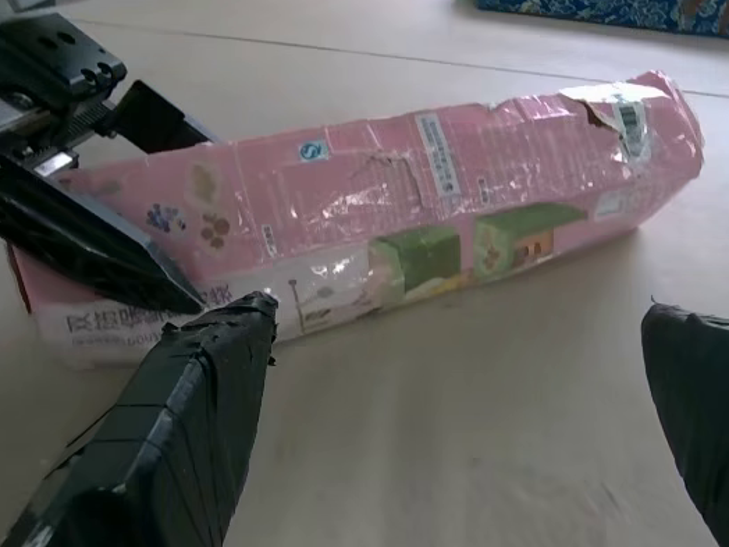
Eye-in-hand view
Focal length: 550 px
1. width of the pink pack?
0.071 m.
